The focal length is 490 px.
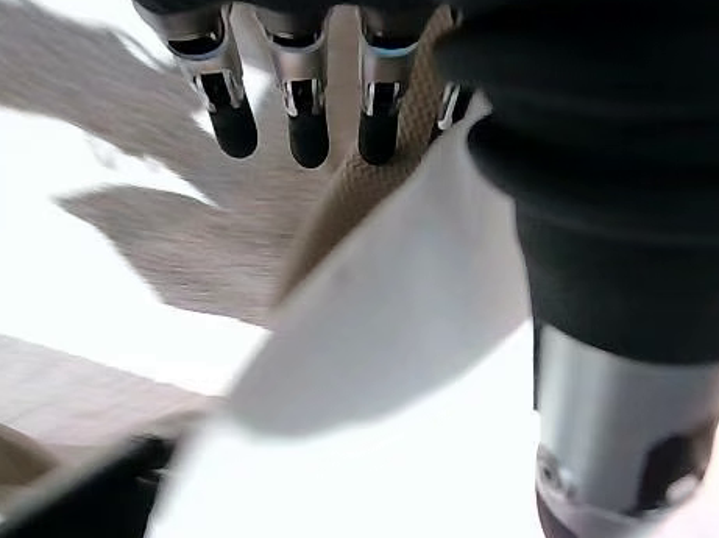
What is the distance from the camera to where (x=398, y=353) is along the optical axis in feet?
0.42

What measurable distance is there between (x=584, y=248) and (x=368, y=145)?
0.13m

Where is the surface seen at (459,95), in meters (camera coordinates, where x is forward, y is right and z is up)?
(0.160, 0.031, 0.055)

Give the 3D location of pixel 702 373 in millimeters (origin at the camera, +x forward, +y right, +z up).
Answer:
(70, 46, -14)

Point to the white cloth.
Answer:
(368,350)

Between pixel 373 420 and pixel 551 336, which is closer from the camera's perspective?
pixel 551 336

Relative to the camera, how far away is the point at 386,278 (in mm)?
127

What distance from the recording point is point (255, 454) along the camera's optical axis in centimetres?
13.6

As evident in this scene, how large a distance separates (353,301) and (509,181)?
70 mm

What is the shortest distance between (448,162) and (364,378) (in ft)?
0.19

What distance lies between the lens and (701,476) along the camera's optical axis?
0.08 m

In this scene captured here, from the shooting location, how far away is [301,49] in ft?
0.48

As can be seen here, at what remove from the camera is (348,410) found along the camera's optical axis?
0.431ft

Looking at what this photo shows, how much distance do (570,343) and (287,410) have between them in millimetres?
83

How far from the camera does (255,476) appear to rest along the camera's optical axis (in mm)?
139

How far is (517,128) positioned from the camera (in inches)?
2.47

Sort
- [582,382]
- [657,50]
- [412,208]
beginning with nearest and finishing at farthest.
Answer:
[657,50] < [582,382] < [412,208]

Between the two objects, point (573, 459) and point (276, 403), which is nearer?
point (573, 459)
